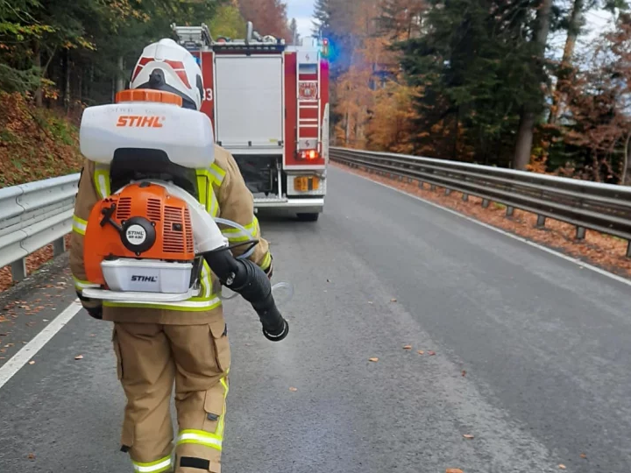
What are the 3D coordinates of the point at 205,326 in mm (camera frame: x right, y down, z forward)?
(-427, 348, 2411)

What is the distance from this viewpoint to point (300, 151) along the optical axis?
1101 centimetres

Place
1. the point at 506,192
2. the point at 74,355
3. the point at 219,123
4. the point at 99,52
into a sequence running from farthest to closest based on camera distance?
the point at 99,52
the point at 506,192
the point at 219,123
the point at 74,355

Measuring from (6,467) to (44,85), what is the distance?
12.7 m

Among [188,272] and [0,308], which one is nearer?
[188,272]

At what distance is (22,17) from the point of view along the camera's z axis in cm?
1223

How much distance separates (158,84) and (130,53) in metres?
20.4

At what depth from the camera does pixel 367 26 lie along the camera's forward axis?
192 feet

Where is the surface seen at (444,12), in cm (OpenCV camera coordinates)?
(502, -873, 2474)

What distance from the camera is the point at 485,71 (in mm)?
24230

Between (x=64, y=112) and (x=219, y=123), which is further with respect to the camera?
(x=64, y=112)

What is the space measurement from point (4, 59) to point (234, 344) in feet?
42.3

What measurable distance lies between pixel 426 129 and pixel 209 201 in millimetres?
27297

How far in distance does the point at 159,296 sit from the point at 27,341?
3.16 meters

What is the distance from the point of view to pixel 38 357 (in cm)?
451

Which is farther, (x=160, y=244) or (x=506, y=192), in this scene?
(x=506, y=192)

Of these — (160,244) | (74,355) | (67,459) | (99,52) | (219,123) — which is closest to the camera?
(160,244)

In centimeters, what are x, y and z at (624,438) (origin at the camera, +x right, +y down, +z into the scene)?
(180, 118, 376)

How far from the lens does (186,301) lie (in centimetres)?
234

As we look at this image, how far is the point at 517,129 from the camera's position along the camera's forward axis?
2602 cm

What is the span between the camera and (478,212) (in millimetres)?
14068

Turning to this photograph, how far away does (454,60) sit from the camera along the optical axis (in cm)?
2595

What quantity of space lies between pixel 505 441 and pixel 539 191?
9.11 metres
